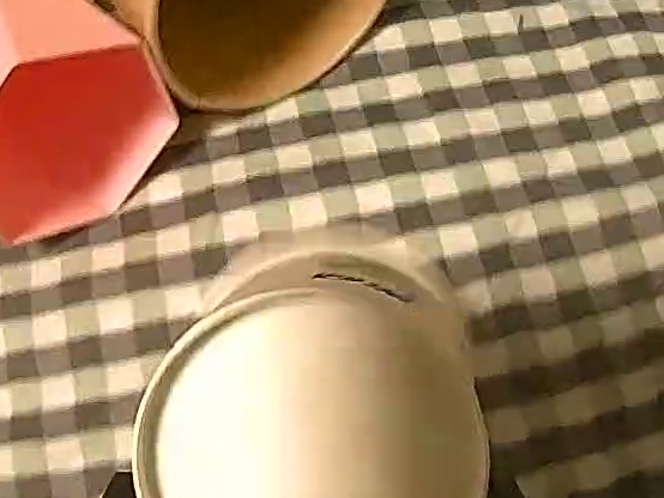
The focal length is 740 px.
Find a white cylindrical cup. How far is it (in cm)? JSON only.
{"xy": [308, 438], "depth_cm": 9.5}
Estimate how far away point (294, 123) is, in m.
0.224
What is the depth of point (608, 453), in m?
0.185
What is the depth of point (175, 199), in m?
0.217
